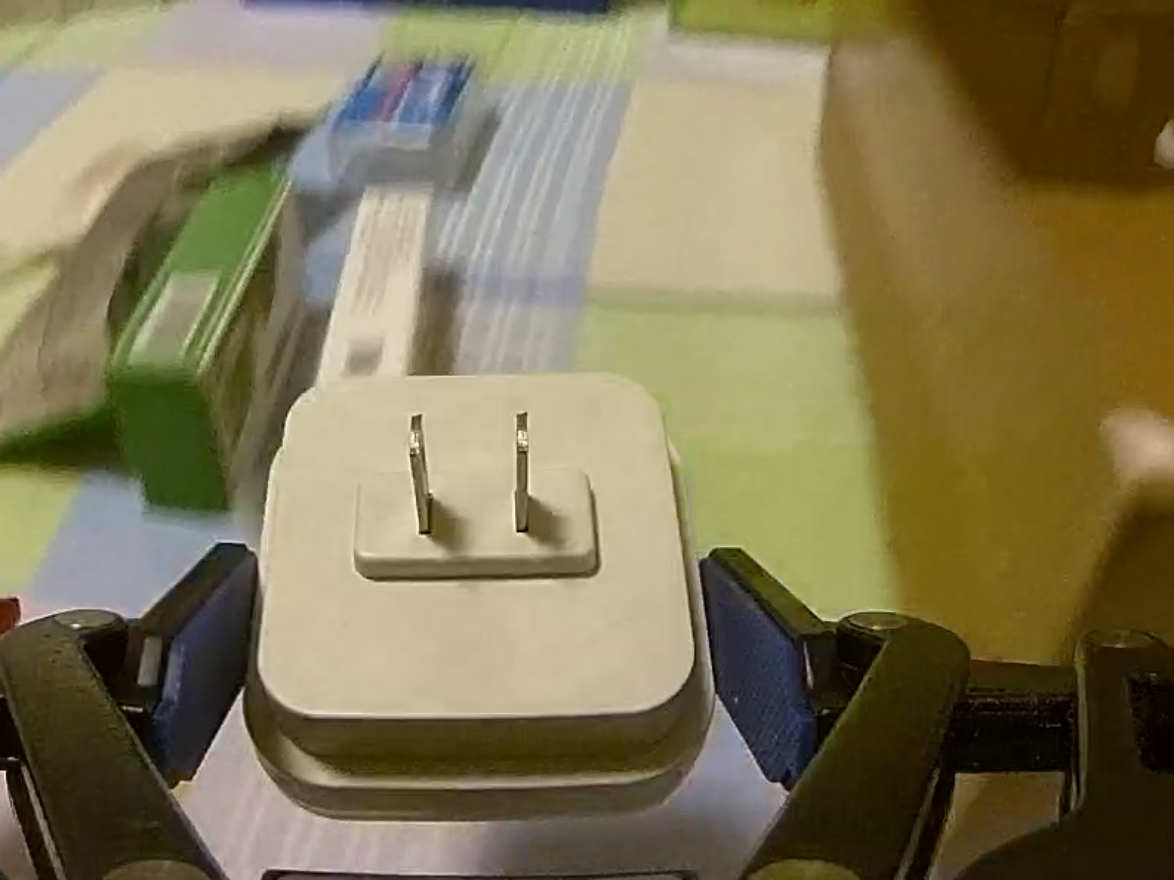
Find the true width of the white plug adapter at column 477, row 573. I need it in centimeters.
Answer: 5
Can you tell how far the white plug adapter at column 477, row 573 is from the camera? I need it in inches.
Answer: 5
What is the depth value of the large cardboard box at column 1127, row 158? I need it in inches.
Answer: 17
